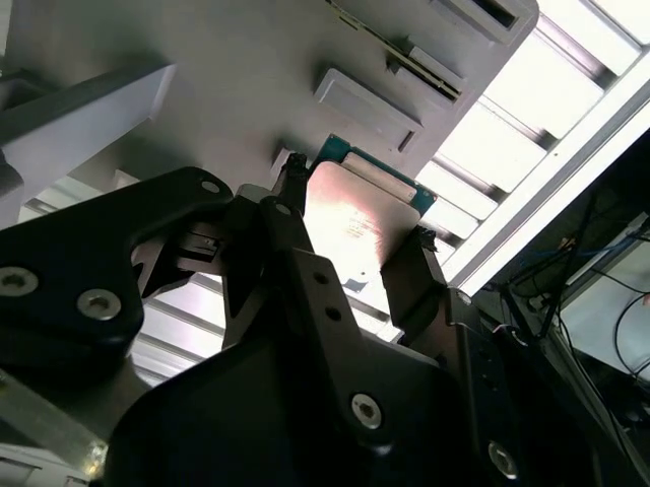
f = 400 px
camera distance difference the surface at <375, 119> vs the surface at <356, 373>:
138 mm
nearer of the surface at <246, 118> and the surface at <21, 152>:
the surface at <21, 152>
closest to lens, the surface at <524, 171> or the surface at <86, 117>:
the surface at <86, 117>
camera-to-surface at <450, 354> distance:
93 mm
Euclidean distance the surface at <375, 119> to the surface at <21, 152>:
151 mm
